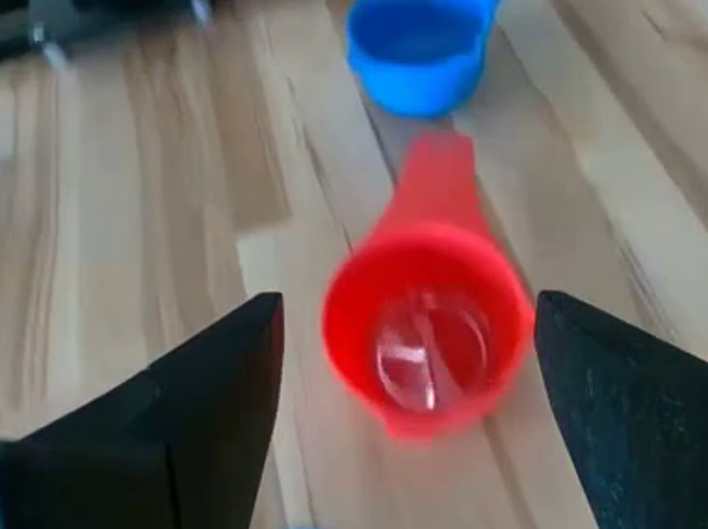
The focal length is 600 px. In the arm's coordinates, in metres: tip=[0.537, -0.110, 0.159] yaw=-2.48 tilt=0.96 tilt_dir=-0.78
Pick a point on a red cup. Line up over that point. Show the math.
Red cup: pixel (428, 333)
Where the gripper would land: (460, 490)
Error right in the picture ≈ -0.009 m
Error up in the picture ≈ 0.064 m
Picture right, in the arm's axes = (cos(yaw), sin(yaw)) = (cos(-2.48), sin(-2.48)) = (-0.789, -0.614)
Picture up, in the arm's axes = (-sin(yaw), cos(yaw)) = (0.614, -0.789)
Move = error right × picture right + error up × picture up = -0.009 × (-0.789, -0.614) + 0.064 × (0.614, -0.789) = (0.046, -0.045) m
New position = tip + move = (0.537, -0.110) + (0.046, -0.045) = (0.583, -0.155) m
Length of the move = √(0.046² + (-0.045)²) = 0.064 m
Lined up before the move (within 0.02 m)? 0.064 ≥ 0.02, so no
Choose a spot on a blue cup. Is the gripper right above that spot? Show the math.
Blue cup: pixel (413, 45)
Where the gripper would land: (460, 490)
Error right in the picture ≈ -0.006 m
Error up in the picture ≈ 0.234 m
Picture right, in the arm's axes = (cos(yaw), sin(yaw)) = (cos(-2.48), sin(-2.48)) = (-0.789, -0.614)
Picture up, in the arm's axes = (-sin(yaw), cos(yaw)) = (0.614, -0.789)
Move = error right × picture right + error up × picture up = -0.006 × (-0.789, -0.614) + 0.234 × (0.614, -0.789) = (0.148, -0.181) m
New position = tip + move = (0.537, -0.110) + (0.148, -0.181) = (0.685, -0.291) m
Length of the move = √(0.148² + (-0.181)²) = 0.234 m
Lined up (within 0.02 m)? 0.234 ≥ 0.02, so no
